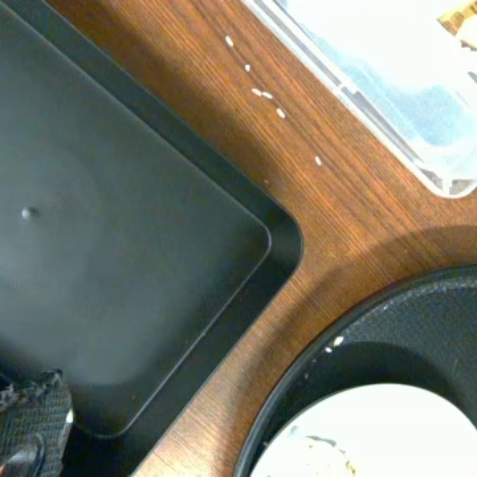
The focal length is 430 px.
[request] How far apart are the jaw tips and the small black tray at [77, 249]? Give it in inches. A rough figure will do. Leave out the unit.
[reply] 8
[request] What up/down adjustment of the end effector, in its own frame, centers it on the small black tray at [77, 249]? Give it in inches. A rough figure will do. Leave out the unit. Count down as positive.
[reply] 2
